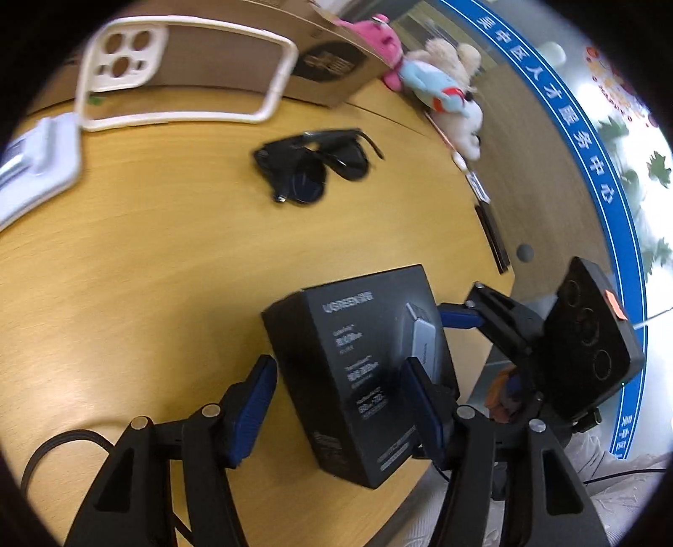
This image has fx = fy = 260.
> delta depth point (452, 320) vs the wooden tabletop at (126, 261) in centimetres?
11.5cm more distance.
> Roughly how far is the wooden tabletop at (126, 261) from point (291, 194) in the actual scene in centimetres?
Roughly 11.3cm.
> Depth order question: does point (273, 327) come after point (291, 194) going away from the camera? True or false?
False
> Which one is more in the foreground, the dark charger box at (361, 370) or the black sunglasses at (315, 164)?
It looks like the dark charger box is nearer.
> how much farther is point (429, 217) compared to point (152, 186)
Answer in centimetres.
20.4cm, approximately.
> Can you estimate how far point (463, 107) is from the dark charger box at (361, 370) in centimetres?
62.8cm or so.
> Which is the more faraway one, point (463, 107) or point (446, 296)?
My answer is point (463, 107).
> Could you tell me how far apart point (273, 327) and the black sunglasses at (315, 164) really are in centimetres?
About 13.1cm.
